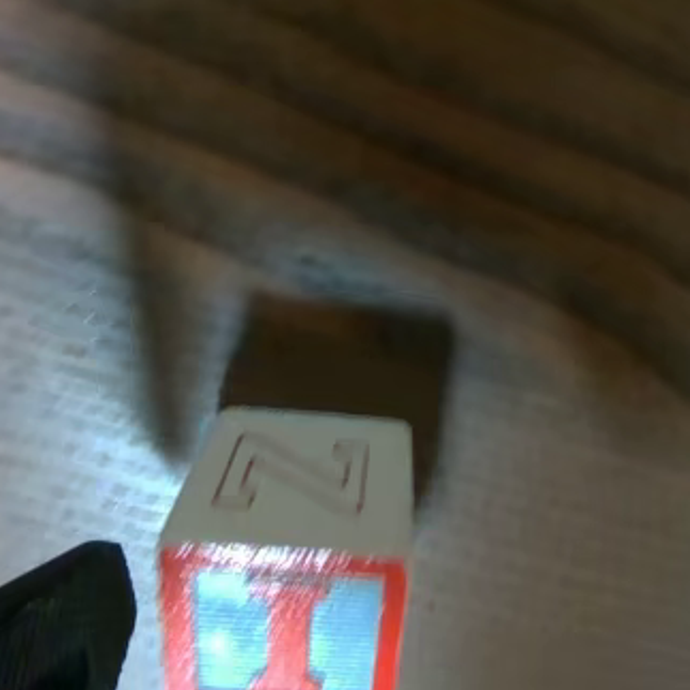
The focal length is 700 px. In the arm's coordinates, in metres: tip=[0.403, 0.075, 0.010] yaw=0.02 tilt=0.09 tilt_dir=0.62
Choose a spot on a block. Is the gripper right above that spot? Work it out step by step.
Block: at (283, 545)
Where the gripper would land: (428, 493)
Error right in the picture ≈ -0.018 m
Error up in the picture ≈ 0.014 m, ignoring height (the point only appears below the landing spot because of the viewpoint)
Picture right, in the arm's axes = (cos(yaw), sin(yaw)) = (cos(0.02), sin(0.02)) = (1.000, 0.020)
Picture up, in the arm's axes = (-sin(yaw), cos(yaw)) = (-0.020, 1.000)
Move = error right × picture right + error up × picture up = -0.018 × (1.000, 0.020) + 0.014 × (-0.020, 1.000) = (-0.018, 0.014) m
Goal = tip + move = (0.403, 0.075) + (-0.018, 0.014) = (0.385, 0.089) m
Distance to move = √((-0.018)² + 0.014²) = 0.023 m
Lined up (within 0.02 m)? 0.023 ≥ 0.02, so no
